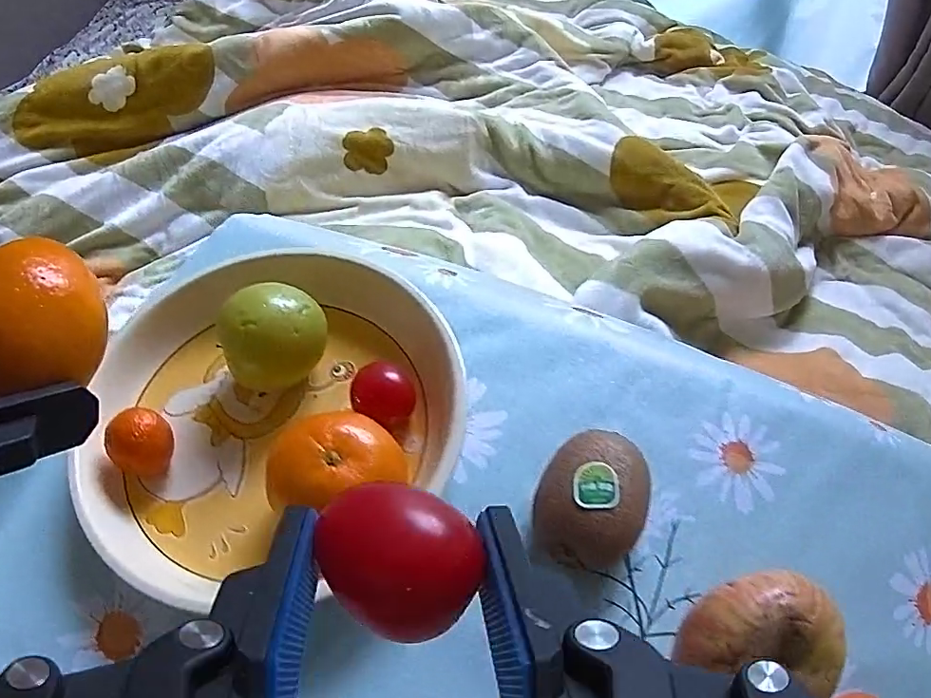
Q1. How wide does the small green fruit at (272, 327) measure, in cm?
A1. 5.2 cm

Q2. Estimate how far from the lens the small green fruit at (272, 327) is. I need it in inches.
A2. 10.5 in

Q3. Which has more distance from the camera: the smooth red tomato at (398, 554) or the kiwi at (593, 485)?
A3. The kiwi

